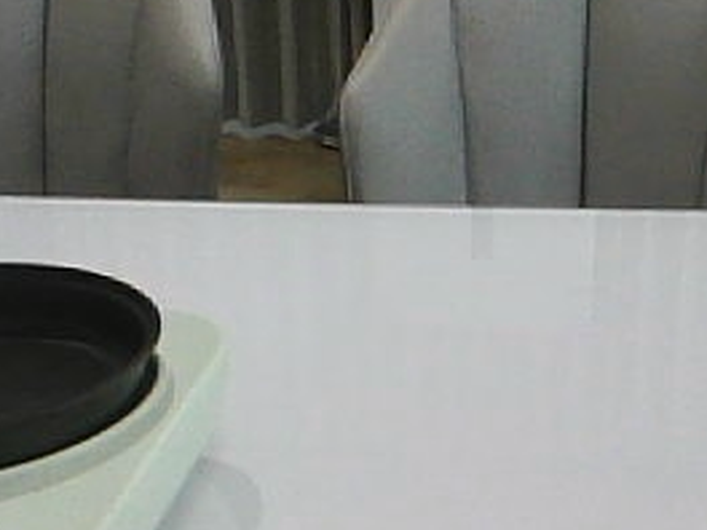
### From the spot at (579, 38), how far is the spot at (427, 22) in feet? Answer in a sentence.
It's about 0.5 feet.

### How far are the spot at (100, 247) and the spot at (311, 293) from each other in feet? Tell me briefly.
Just about 0.5 feet.

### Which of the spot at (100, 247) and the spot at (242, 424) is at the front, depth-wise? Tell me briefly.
the spot at (242, 424)

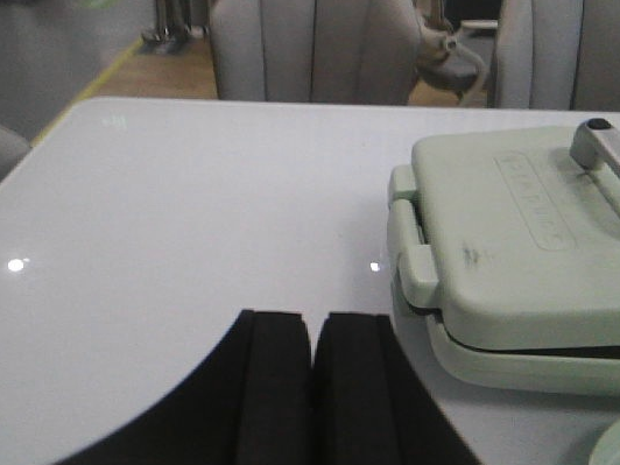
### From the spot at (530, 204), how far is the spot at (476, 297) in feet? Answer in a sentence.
It's about 0.4 feet.

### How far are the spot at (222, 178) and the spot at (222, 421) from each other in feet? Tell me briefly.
Just about 2.1 feet.

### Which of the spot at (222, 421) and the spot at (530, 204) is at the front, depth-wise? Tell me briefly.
the spot at (222, 421)

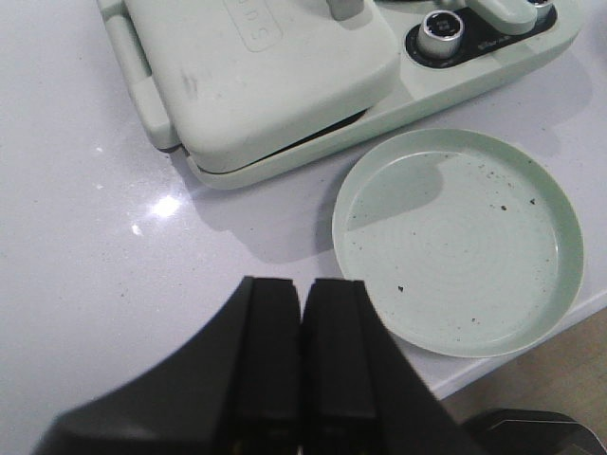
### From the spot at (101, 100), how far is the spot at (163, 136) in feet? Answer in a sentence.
It's about 0.5 feet.

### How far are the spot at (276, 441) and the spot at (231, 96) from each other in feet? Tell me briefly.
Just about 0.9 feet.

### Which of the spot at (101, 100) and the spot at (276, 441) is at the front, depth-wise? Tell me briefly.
the spot at (276, 441)

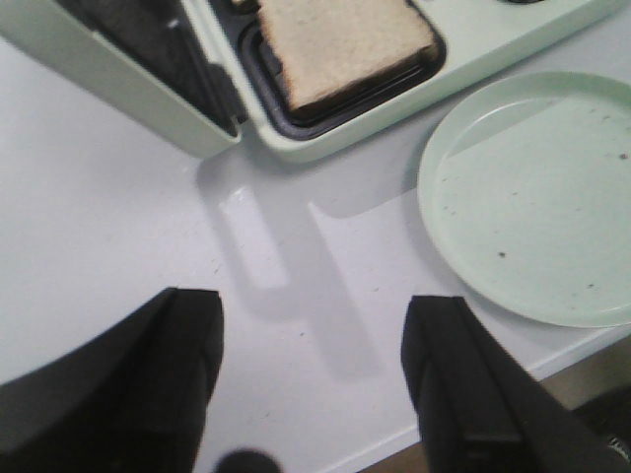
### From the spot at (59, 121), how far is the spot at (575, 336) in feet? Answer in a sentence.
It's about 1.6 feet.

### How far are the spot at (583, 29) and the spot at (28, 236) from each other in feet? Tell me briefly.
Just about 1.6 feet.

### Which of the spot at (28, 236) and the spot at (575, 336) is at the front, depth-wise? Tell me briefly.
the spot at (575, 336)

